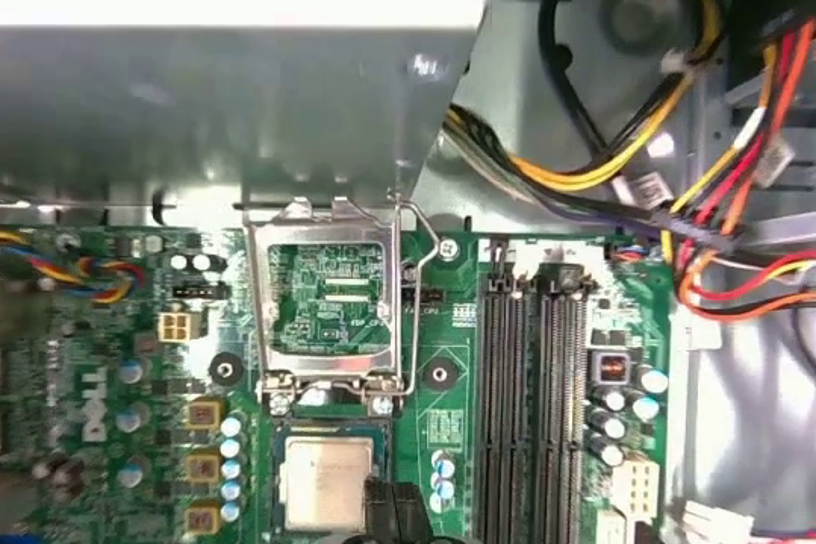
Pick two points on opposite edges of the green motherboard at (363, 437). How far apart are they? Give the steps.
Actual span ≈ 23.9 cm
Edges: (3, 437), (663, 437)
Span in the image = 663 - 3 = 660 px
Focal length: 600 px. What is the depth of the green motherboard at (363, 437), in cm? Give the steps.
Depth = focal length · actual span / span in the image = 600 · 23.9 / 660 = 21.7 cm
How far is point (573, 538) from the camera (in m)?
0.210
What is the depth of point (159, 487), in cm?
21.6
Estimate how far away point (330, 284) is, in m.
0.213
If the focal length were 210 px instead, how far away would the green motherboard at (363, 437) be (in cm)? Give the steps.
Depth = focal length · actual span / span in the image = 210 · 23.9 / 660 = 7.6 cm
